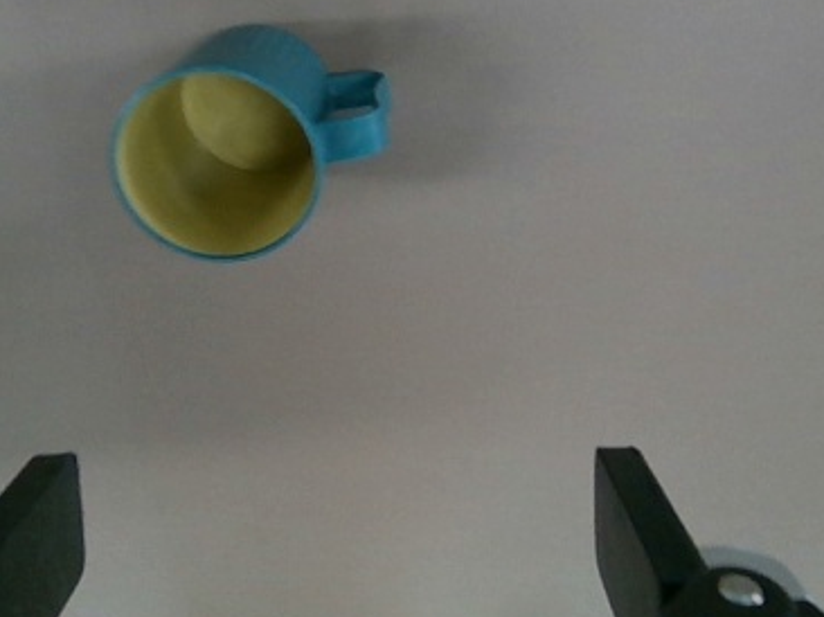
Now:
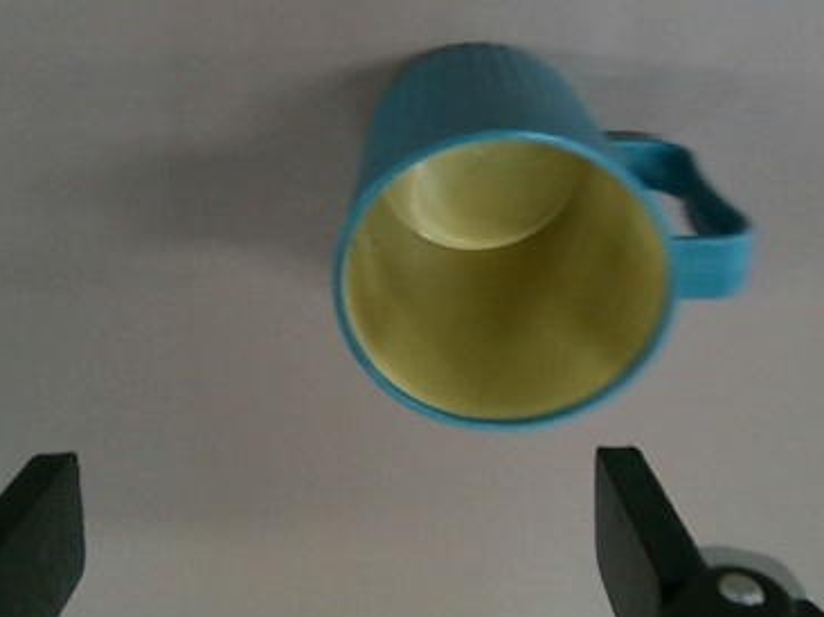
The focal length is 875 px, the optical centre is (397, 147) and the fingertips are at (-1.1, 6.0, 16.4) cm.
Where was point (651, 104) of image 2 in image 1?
[363, 49]
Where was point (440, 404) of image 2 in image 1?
[201, 249]
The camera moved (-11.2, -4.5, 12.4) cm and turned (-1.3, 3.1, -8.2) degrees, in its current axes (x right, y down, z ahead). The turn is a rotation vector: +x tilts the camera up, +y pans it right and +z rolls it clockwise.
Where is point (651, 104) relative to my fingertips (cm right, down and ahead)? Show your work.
Match in image 1: (363, 49)
Lens distortion: small
Corrected for the turn = (363, 49) rotated by (1.3, -3.1, 8.2) degrees = (331, 21)
Shift in x = 331 - 651 = -320 px
Pixels from centre = 331 - 397 = -66 px
Depth = (focal length * move right - pixels from centre * move ahead) / shift = (875 * (-11.2) - (-66) * 12.4) / (-320) = (-9800 - (-818.4)) / (-320) = -8981.6 / (-320) = 28.1 cm
Right of the camera = (x - centre x) * depth / focal length = (651 - 397) * 28.1 / 875 = 8.2 cm
Down from the camera = (y - centre y) * depth / focal length = (104 - 147) * 28.1 / 875 = -1.4 cm
Offset = (right, down, depth) - fingertips = (8.2, -1.4, 28.1) - (-1.1, 6.0, 16.4) = (9.3, -7.4, 11.7) cm
Is that point where the fingertips would close? no
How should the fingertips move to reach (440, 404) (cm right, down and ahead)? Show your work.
Match in image 1: (201, 249)
Lens distortion: small
Corrected for the turn = (201, 249) rotated by (1.3, -3.1, 8.2) degrees = (140, 198)
Shift in x = 140 - 440 = -300 px
Pixels from centre = 140 - 397 = -257 px
Depth = (focal length * move right - pixels from centre * move ahead) / shift = (875 * (-11.2) - (-257) * 12.4) / (-300) = (-9800 - (-3186.8)) / (-300) = -6613.2 / (-300) = 22.0 cm
Right of the camera = (x - centre x) * depth / focal length = (440 - 397) * 22.0 / 875 = 1.1 cm
Down from the camera = (y - centre y) * depth / focal length = (404 - 147) * 22.0 / 875 = 6.5 cm
Offset = (right, down, depth) - fingertips = (1.1, 6.5, 22.0) - (-1.1, 6.0, 16.4) = (2.2, 0.5, 5.6) cm
Is that point where the fingertips would close? no
